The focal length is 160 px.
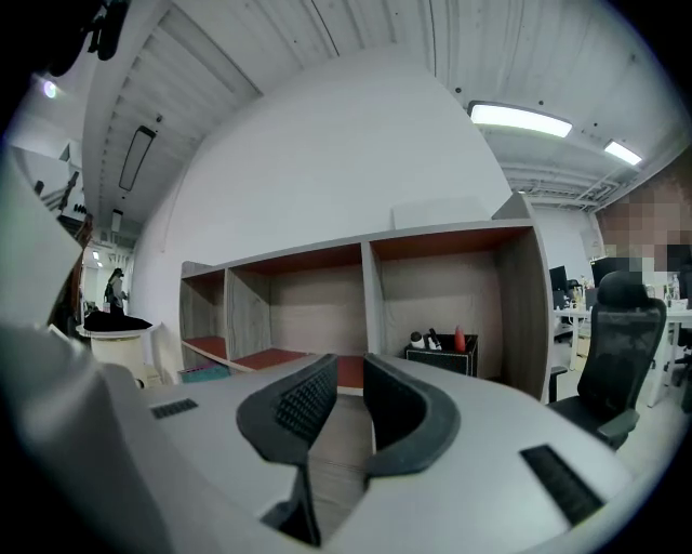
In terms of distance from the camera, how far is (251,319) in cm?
35.6

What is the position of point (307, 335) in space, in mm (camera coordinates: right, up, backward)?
(-106, -151, -378)

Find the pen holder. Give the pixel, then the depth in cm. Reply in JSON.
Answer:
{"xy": [440, 354], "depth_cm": 17.4}

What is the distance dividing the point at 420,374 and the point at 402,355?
0.873 feet

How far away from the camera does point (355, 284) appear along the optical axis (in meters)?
0.359

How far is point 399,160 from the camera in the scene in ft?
1.200

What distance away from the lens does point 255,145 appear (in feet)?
1.948

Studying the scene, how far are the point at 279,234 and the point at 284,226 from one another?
27mm

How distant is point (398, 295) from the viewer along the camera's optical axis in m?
0.328

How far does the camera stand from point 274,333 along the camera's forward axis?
41.0 centimetres

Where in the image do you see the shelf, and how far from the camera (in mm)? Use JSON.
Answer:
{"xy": [370, 298], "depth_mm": 210}

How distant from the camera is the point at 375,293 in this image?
0.229 metres

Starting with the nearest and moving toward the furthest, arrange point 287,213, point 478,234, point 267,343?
point 478,234 → point 267,343 → point 287,213

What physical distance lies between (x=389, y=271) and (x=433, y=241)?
4.91 inches

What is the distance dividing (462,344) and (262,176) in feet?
2.456

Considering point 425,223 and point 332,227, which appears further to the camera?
point 332,227

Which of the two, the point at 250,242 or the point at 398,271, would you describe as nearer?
the point at 398,271

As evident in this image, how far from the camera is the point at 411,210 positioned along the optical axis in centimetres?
34.0

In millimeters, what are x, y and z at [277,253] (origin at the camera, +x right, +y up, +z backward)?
(-130, 37, -272)
